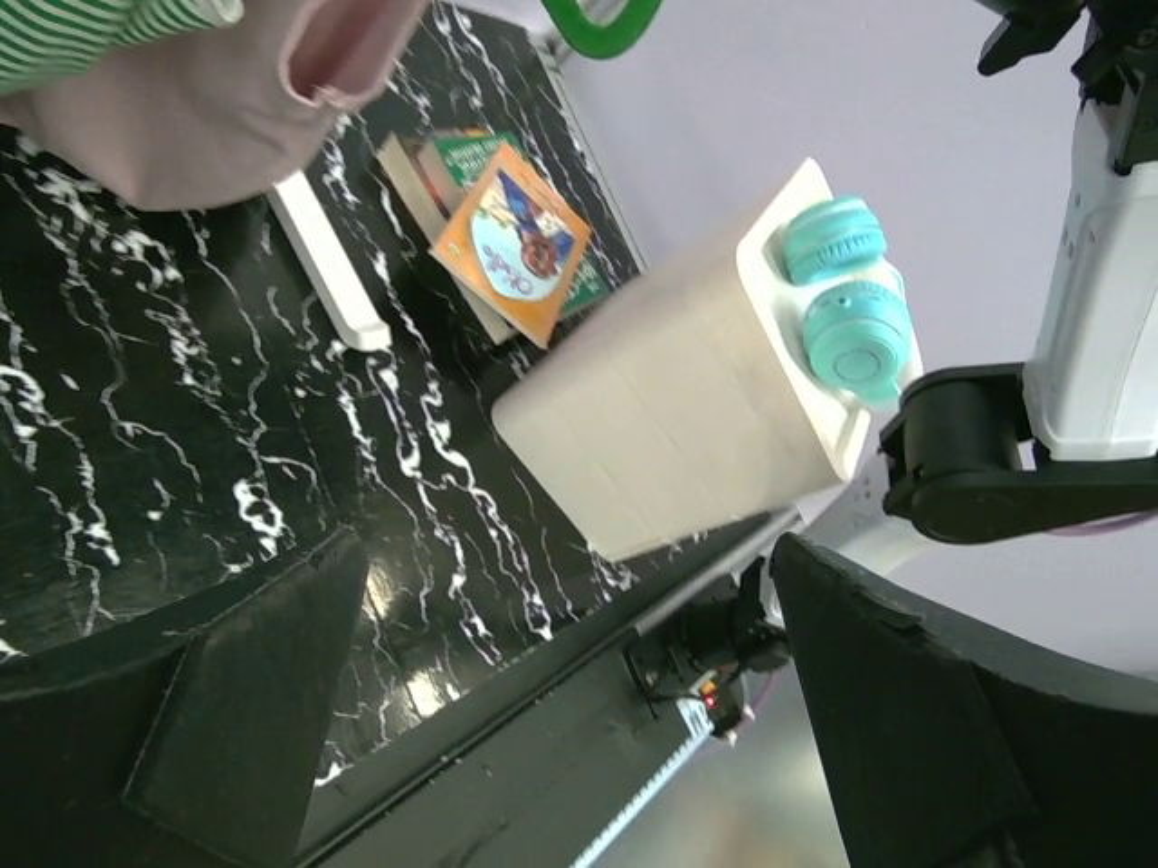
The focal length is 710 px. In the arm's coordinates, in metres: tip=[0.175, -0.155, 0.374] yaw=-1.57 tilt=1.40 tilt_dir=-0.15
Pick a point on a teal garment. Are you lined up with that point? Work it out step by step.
Teal garment: at (49, 37)
Going straight down, the gripper lands at: (144, 694)
Error right in the picture ≈ -0.142 m
Error up in the picture ≈ 0.250 m
Picture right, in the arm's axes = (cos(yaw), sin(yaw)) = (cos(-1.57), sin(-1.57)) = (0.001, -1.000)
Picture up, in the arm's axes = (-sin(yaw), cos(yaw)) = (1.000, 0.001)
Move = error right × picture right + error up × picture up = -0.142 × (0.001, -1.000) + 0.250 × (1.000, 0.001) = (0.250, 0.142) m
Target = tip + move = (0.175, -0.155) + (0.250, 0.142) = (0.425, -0.013) m
Distance to move = √(0.250² + 0.142²) = 0.288 m
Lined up (within 0.02 m)? 0.288 ≥ 0.02, so no
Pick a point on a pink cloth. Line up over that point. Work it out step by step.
Pink cloth: at (190, 118)
Going straight down, the gripper lands at: (144, 694)
Error right in the picture ≈ -0.083 m, after correcting for the viewing angle (in raw pixels, the point is right of the landing spot)
Error up in the picture ≈ 0.286 m
Picture right, in the arm's axes = (cos(yaw), sin(yaw)) = (cos(-1.57), sin(-1.57)) = (0.001, -1.000)
Picture up, in the arm's axes = (-sin(yaw), cos(yaw)) = (1.000, 0.001)
Move = error right × picture right + error up × picture up = -0.083 × (0.001, -1.000) + 0.286 × (1.000, 0.001) = (0.286, 0.083) m
Target = tip + move = (0.175, -0.155) + (0.286, 0.083) = (0.461, -0.072) m
Distance to move = √(0.286² + 0.083²) = 0.298 m
Already lined up (within 0.02 m)? 0.298 ≥ 0.02, so no
